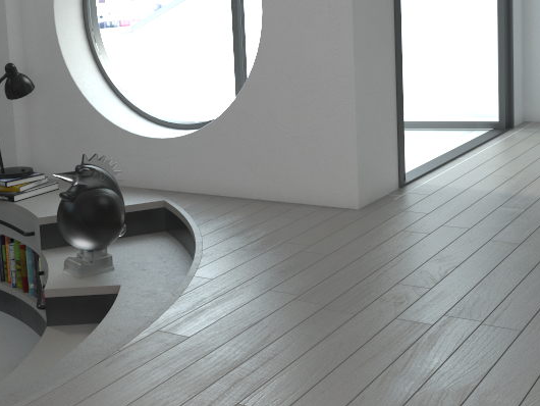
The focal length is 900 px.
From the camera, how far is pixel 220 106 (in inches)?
980

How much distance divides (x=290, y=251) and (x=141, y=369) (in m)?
1.28

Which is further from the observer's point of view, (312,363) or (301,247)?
(301,247)

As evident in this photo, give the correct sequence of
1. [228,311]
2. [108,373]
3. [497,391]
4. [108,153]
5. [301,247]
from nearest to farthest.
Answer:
1. [497,391]
2. [108,373]
3. [228,311]
4. [301,247]
5. [108,153]

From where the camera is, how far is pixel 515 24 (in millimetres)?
6749

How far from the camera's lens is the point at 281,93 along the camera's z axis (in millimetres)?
4645

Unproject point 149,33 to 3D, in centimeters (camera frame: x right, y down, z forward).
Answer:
(-338, -474, 2486)

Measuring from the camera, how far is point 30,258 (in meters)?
5.01

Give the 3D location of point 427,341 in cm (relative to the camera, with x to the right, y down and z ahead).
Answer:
(48, 42, 291)

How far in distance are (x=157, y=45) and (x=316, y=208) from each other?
2102cm

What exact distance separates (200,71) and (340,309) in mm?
22116

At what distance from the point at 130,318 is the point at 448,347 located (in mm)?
1365

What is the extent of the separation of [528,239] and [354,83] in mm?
1101

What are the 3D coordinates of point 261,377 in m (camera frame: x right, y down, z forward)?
(-0.03, 0.50, 2.68)

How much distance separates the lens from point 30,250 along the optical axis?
16.4 feet

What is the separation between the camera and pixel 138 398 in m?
2.57

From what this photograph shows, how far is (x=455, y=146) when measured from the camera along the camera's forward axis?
618 cm

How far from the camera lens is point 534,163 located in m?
5.51

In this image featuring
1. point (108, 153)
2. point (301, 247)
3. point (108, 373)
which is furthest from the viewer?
point (108, 153)

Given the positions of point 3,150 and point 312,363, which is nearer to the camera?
point 312,363

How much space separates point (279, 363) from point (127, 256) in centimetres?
191

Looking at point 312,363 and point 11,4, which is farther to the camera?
point 11,4

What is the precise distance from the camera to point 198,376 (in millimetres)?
2695
